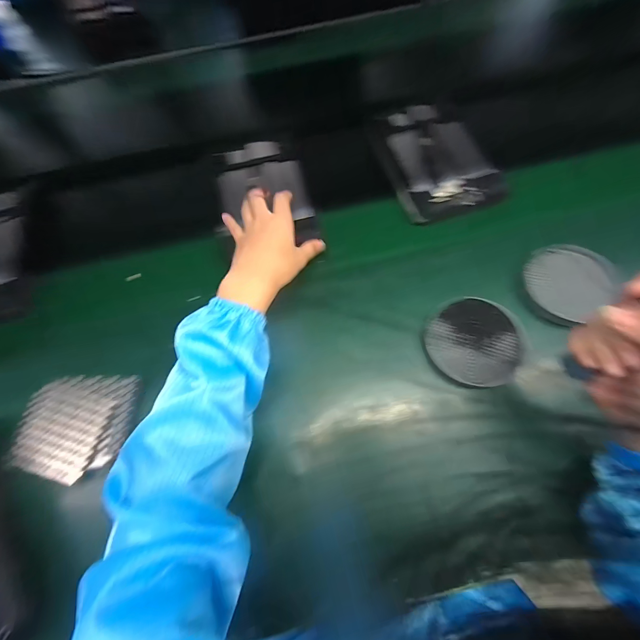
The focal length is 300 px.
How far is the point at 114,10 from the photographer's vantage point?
25.17 inches

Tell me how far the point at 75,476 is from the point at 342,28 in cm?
108.2

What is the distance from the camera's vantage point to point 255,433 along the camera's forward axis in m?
0.357

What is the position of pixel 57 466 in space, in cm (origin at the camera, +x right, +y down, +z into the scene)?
(-31.9, 17.7, 35.8)

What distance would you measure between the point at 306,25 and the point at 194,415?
3.249 feet

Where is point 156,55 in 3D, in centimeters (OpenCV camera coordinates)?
(-42.3, -68.5, 76.4)

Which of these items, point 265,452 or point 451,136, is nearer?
point 265,452

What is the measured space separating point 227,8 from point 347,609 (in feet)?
3.907

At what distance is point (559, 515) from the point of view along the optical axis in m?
0.339

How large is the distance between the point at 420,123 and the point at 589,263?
13.44 inches

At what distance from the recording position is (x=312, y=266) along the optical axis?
42.7 centimetres

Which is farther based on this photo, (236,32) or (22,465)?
(236,32)

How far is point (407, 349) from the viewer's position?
1.349 feet

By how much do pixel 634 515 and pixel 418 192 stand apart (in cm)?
44.5

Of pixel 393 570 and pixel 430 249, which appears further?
pixel 430 249

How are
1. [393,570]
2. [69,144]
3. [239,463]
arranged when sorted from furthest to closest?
1. [69,144]
2. [393,570]
3. [239,463]

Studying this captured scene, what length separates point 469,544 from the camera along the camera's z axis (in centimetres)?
36.5

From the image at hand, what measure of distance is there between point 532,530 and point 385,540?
0.566 feet

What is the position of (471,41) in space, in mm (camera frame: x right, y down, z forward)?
(725, -1333, 1414)

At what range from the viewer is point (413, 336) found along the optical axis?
1.357ft

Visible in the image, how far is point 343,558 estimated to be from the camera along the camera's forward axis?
352 mm

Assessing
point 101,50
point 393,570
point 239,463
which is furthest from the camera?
point 101,50

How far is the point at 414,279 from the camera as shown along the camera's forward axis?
43.8cm
